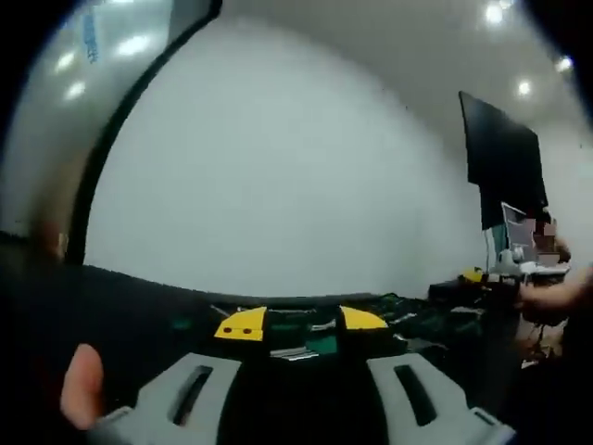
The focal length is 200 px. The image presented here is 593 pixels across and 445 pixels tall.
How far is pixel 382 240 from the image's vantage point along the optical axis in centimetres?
98.0

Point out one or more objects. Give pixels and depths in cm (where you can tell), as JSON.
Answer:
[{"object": "plain white wall", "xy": [277, 176], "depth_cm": 75.0}, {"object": "dark screen", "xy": [500, 161]}]

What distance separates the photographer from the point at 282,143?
778mm

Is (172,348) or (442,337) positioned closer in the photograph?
(172,348)

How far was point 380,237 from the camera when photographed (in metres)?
0.975

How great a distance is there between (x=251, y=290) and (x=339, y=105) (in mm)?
1054

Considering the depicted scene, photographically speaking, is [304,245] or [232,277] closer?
[232,277]

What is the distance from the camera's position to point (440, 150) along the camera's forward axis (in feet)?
5.364

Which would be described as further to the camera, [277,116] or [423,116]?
[423,116]

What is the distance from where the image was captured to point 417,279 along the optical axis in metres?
1.120

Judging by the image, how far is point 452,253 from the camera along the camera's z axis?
4.845 ft

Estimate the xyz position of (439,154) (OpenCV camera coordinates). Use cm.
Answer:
(148.7, -72.3, 161.7)

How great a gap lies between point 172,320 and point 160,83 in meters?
0.924

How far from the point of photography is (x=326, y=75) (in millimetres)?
981

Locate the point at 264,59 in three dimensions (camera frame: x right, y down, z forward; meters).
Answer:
(-0.196, -0.890, 0.791)

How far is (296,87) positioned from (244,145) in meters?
0.475

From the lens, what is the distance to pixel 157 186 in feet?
1.752

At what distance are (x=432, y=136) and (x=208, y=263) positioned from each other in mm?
2206
